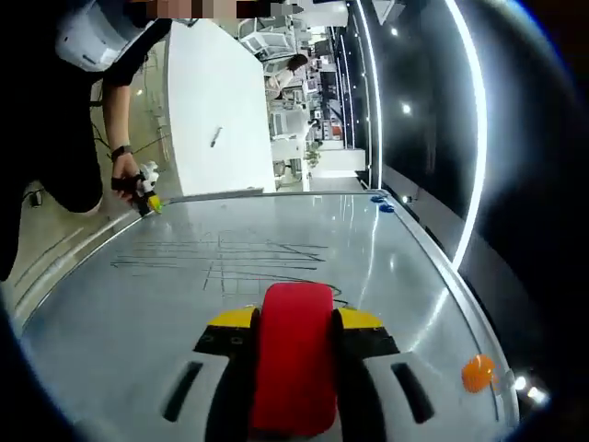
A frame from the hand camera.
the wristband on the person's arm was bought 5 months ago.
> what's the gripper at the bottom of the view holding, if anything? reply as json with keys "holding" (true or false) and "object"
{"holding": true, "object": "red block-shaped item, likely an eraser"}
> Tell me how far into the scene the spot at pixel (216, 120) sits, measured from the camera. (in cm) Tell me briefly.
It's 73.8 centimeters away.
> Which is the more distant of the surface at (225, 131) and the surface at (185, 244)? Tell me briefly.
I think the surface at (225, 131).
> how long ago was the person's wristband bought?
5 months ago
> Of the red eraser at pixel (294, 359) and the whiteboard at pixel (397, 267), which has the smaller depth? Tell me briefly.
It looks like the red eraser is nearer.
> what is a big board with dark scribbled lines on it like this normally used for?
it's used for writing or drawing things that can be wiped off later.
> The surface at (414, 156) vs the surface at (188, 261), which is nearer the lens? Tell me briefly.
The closer one is the surface at (188, 261).
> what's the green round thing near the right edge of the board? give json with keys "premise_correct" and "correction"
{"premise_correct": false, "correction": "the round thing near the right edge of the board is orange, not green"}
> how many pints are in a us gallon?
8 pints
